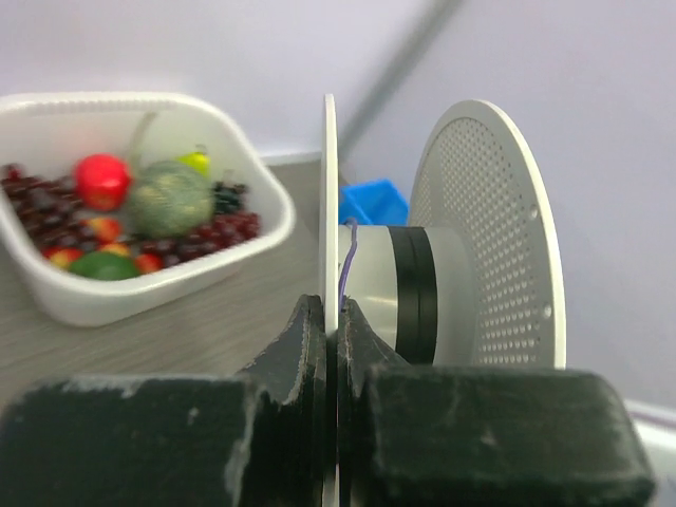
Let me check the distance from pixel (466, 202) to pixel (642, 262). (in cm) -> 66.9 cm.
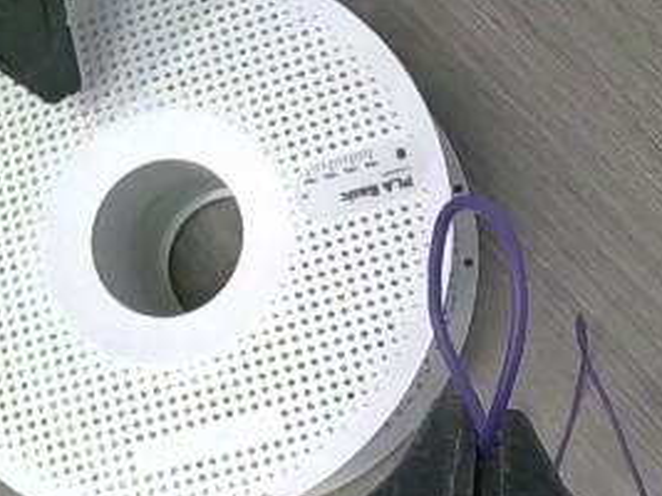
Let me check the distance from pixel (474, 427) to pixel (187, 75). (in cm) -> 24.8 cm.
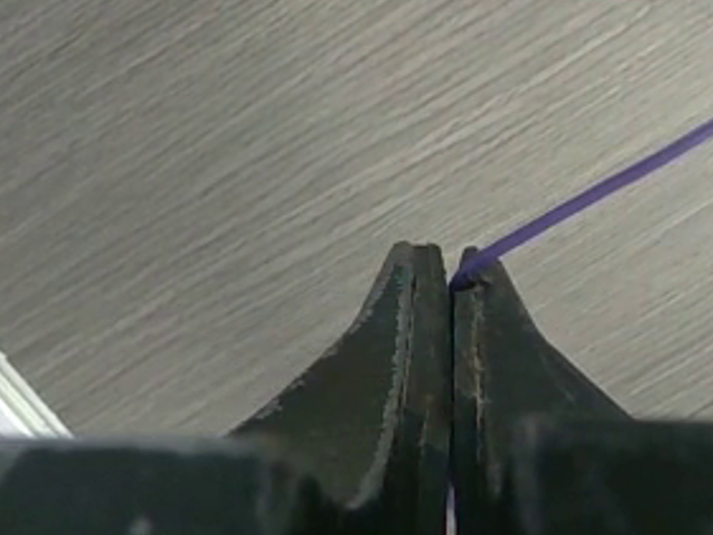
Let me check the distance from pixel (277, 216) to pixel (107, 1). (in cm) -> 8.3 cm.
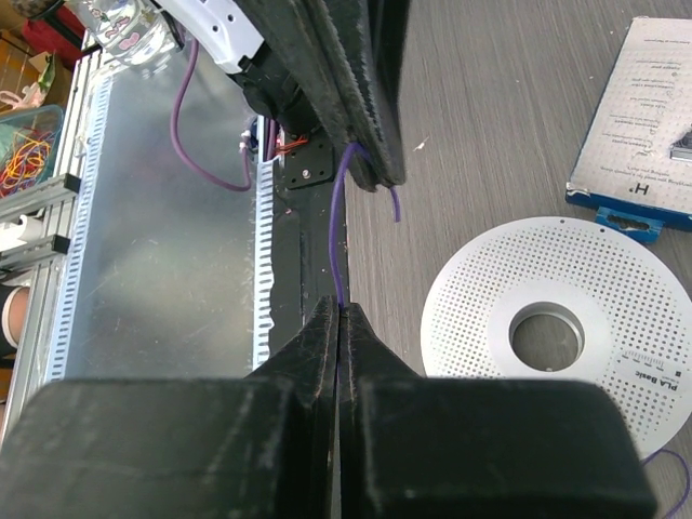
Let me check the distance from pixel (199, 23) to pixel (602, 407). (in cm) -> 46.2 cm.
